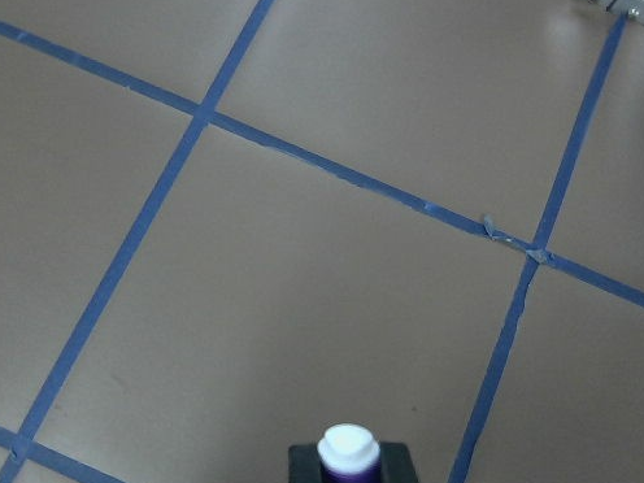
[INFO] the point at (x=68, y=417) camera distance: 34.7 centimeters.
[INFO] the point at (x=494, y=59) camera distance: 45.4 centimeters.
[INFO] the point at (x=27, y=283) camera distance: 36.8 centimeters.
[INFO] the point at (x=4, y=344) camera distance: 35.6 centimeters.
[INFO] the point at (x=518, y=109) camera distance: 44.3 centimeters.
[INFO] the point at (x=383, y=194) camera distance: 41.2 centimeters.
